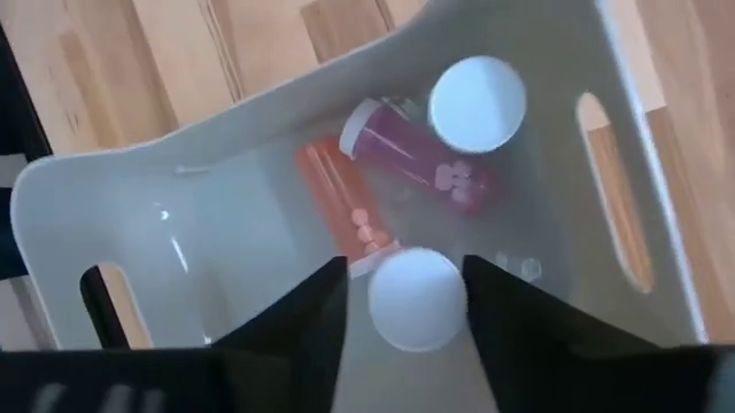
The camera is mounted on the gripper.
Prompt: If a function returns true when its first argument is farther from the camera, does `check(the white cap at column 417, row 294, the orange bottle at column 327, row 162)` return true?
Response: no

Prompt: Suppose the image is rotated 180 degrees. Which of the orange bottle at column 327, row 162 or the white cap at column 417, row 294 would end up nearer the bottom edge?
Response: the orange bottle

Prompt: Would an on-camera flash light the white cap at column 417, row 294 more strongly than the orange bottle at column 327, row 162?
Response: yes

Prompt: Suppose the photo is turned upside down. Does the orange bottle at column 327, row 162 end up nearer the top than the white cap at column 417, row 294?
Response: no

